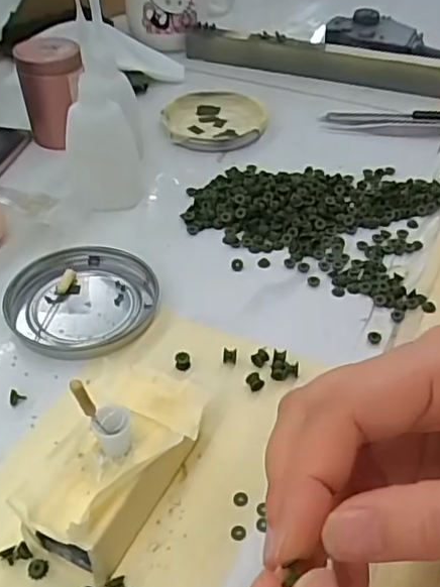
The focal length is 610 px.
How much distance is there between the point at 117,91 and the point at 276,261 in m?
0.15

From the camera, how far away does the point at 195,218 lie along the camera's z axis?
388 millimetres

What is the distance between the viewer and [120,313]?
12.96 inches

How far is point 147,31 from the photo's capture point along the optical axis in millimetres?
579

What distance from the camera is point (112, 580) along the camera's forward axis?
0.22 metres

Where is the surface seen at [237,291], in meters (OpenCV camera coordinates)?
(0.010, -0.001, 0.346)

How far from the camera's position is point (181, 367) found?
0.30 meters

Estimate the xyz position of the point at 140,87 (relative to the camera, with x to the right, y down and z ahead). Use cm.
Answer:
(-6.7, -17.4, 52.9)

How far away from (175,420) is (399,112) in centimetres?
36.2

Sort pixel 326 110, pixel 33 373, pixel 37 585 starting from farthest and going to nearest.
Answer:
pixel 326 110, pixel 33 373, pixel 37 585

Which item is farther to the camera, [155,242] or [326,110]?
[326,110]

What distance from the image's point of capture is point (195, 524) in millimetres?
239

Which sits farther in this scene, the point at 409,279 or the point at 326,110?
the point at 326,110

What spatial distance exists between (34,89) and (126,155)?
9.6 centimetres

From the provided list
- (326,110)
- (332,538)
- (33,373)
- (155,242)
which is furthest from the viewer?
(326,110)

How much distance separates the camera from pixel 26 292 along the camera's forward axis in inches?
13.34

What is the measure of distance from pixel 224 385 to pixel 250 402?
16 millimetres

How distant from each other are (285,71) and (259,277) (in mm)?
290

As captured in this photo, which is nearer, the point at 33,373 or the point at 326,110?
the point at 33,373

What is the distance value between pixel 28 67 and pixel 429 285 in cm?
30.2

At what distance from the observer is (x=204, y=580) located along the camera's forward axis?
0.22 meters

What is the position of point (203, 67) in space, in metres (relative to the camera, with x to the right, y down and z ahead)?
(-0.015, -0.206, 0.570)

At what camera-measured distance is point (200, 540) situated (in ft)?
0.77
